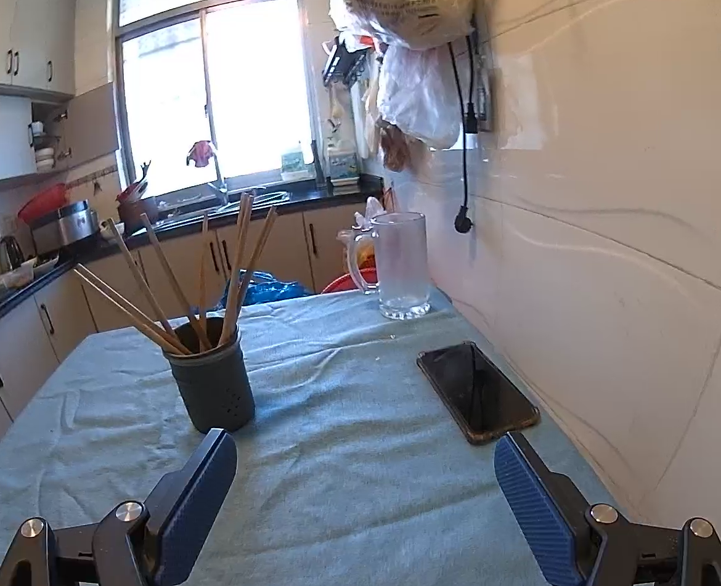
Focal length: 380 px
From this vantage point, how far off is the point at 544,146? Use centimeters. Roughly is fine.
It's roughly 47 centimeters from the lens.
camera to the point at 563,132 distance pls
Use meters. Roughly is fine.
Maybe 0.42 meters.
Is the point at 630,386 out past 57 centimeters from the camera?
No.
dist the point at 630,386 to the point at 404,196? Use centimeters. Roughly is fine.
It comes to 98 centimeters.
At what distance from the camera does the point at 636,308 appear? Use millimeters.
Close to 341 millimeters.
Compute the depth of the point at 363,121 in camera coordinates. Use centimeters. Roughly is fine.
It's about 154 centimeters away.
